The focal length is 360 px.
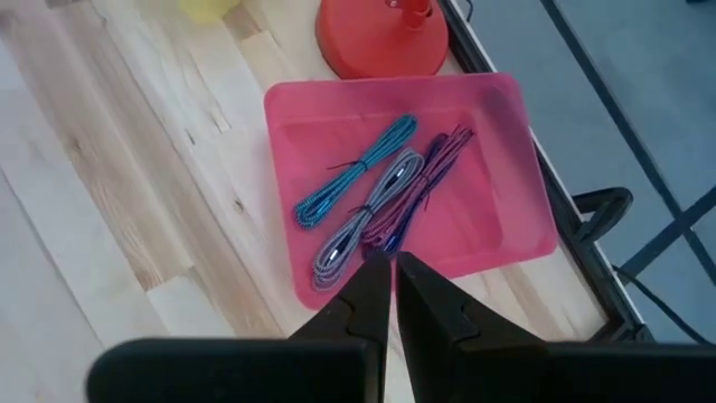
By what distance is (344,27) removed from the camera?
1.223 feet

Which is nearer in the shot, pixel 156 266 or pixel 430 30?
pixel 156 266

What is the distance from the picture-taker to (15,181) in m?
0.291

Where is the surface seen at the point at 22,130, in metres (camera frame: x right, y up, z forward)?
(-0.280, 0.061, 0.299)

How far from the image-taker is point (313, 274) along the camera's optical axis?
0.331 metres

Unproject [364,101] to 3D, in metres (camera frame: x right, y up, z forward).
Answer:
(0.004, 0.100, 0.357)

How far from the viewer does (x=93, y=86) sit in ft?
1.053

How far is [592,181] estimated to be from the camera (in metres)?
1.521

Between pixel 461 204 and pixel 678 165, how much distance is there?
6.146ft

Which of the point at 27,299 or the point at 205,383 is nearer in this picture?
the point at 205,383

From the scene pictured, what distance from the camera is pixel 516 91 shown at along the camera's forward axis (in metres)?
0.369

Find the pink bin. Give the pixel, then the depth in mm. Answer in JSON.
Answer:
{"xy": [492, 124], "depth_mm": 405}

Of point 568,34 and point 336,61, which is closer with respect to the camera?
point 336,61

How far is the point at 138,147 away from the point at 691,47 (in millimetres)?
2563

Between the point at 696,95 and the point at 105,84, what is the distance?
244.6 cm

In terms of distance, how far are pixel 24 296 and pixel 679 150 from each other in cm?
227.8

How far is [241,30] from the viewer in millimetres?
369

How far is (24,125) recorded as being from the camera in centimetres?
30.0
